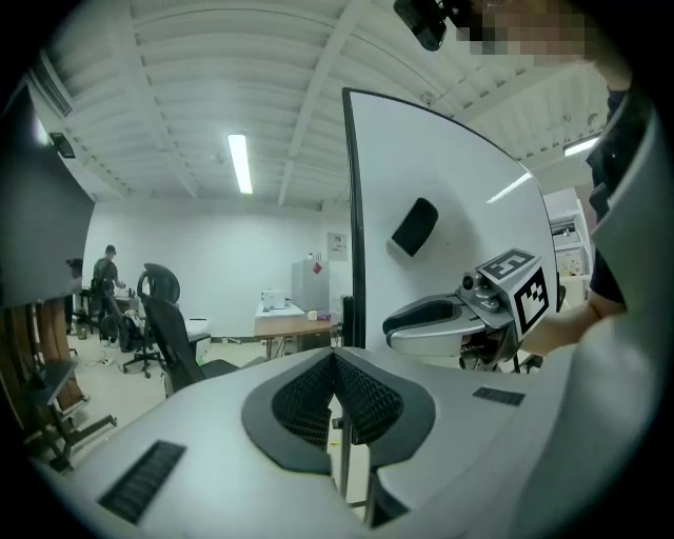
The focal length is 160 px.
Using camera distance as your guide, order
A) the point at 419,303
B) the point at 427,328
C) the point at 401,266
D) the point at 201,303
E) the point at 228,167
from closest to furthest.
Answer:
1. the point at 427,328
2. the point at 419,303
3. the point at 401,266
4. the point at 228,167
5. the point at 201,303

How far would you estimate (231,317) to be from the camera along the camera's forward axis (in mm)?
2541

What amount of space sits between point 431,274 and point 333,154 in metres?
2.436

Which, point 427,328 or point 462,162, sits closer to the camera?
point 427,328

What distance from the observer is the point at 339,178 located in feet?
8.679

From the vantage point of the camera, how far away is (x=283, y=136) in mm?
1656

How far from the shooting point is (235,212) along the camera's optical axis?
9.005 feet

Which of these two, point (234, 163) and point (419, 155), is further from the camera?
point (234, 163)

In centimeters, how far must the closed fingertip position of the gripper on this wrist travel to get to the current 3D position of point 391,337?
7.7

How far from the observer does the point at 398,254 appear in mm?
283

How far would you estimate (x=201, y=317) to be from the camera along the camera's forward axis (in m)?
2.315

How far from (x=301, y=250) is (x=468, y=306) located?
319.5 centimetres

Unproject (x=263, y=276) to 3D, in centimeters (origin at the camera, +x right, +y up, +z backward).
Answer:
(-133.6, -19.1, -286.3)

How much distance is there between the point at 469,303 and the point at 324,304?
2664 mm

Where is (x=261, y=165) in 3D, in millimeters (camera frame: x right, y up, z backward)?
(-1163, 1614, -2172)

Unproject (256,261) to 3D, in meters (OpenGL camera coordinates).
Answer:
(-1.474, 0.089, -2.832)

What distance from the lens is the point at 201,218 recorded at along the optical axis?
246.5 centimetres

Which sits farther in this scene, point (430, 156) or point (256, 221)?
point (256, 221)

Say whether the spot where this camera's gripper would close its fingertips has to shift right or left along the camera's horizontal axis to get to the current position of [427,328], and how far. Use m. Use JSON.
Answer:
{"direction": "right", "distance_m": 0.087}

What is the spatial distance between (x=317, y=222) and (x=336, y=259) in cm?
92.5

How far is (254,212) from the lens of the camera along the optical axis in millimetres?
2899

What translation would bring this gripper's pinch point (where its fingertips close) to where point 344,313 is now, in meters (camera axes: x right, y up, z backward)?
(0.009, -0.023, -0.143)

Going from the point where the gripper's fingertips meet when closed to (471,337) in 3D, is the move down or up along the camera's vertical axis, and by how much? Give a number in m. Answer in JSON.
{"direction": "down", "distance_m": 0.020}

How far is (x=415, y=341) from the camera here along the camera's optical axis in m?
0.143

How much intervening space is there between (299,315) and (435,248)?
1850 millimetres

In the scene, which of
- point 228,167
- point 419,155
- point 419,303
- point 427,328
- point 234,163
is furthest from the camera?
point 228,167

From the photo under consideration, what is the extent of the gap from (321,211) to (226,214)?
198.7cm
